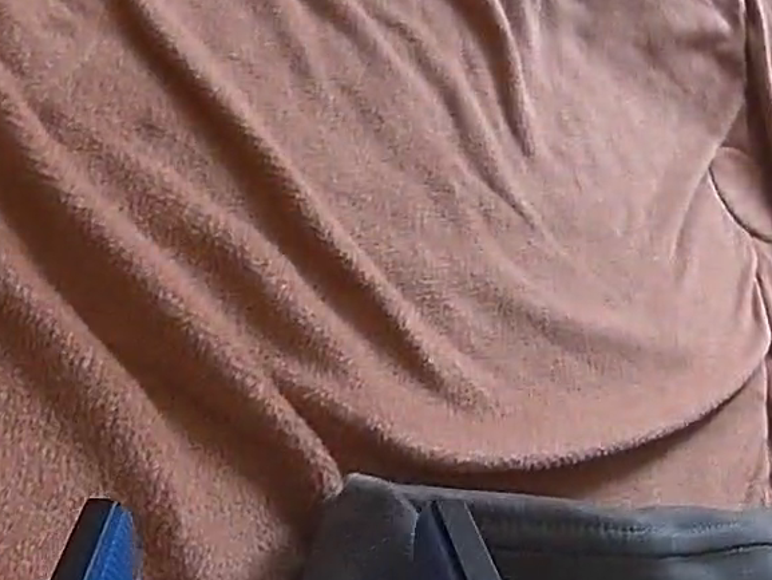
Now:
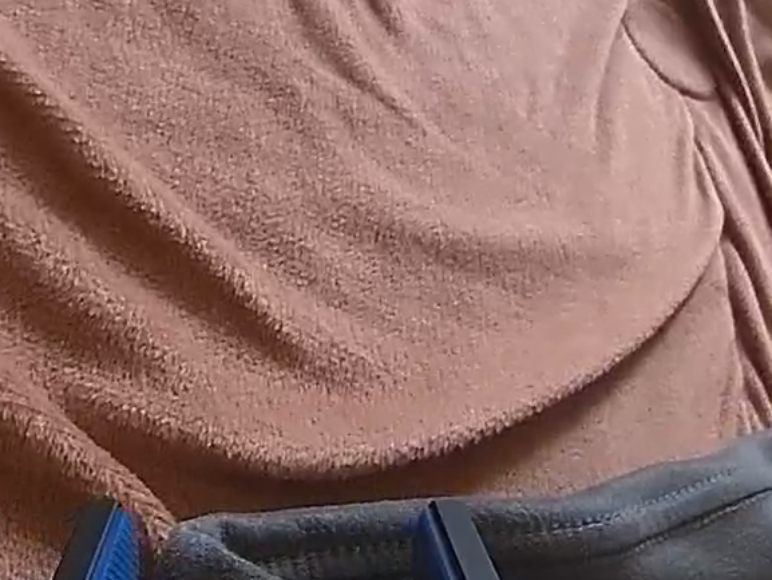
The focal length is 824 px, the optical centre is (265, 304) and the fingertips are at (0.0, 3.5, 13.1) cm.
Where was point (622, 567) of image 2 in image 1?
[653, 570]
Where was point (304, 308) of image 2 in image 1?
[444, 349]
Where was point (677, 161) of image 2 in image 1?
[739, 289]
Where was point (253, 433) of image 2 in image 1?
[402, 427]
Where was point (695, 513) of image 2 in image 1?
[715, 546]
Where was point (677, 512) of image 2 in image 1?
[702, 541]
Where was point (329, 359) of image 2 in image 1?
[458, 388]
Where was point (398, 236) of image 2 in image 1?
[514, 310]
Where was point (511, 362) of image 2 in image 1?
[588, 417]
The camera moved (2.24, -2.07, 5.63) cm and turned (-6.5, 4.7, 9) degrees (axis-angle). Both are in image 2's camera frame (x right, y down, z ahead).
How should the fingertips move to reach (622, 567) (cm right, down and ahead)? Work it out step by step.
Same point in image 1: (653, 570)
Lens distortion: noticeable, but triangulation still works here
Without the rotation = (653, 570) rotated by (6.5, -4.7, -9) degrees = (592, 409)
Shift in y = 409 - 567 = -158 px
Pixels from centre = 409 - 304 = 105 px
Depth = (focal length × move down - pixels from centre × move ahead) / shift = (824 × (-2.07) - 105 × 5.63) / (-158) = (-1705.68 - 591.15) / (-158) = -2296.83 / (-158) = 14.5 cm
Right of the camera ≈ 7.1 cm
Down from the camera ≈ 5.2 cm
Offset = (right, down, depth) - fingertips = (7.1, 5.2, 14.5) - (0.0, 3.5, 13.1) = (7.1, 1.7, 1.4) cm
Would the fingertips close on that exact spot? no
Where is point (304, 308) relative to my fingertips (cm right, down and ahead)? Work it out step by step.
Same point in image 1: (444, 349)
Lens distortion: small
Without the rotation = (444, 349) rotated by (6.5, -4.7, -9) degrees = (372, 233)
Shift in y = 233 - 308 = -75 px
Pixels from centre = 233 - 304 = -71 px
Depth = (focal length × move down - pixels from centre × move ahead) / shift = (824 × (-2.07) - (-71) × 5.63) / (-75) = (-1705.68 - (-399.73)) / (-75) = -1305.95 / (-75) = 17.4 cm
Right of the camera = (x - centre x) × depth / focal length = (304 - 265) × 17.4 / 824 = 0.8 cm
Down from the camera = (y - centre y) × depth / focal length = (308 - 304) × 17.4 / 824 = 0.1 cm
Offset = (right, down, depth) - fingertips = (0.8, 0.1, 17.4) - (0.0, 3.5, 13.1) = (0.8, -3.4, 4.3) cm
Would the fingertips close on that exact spot? no
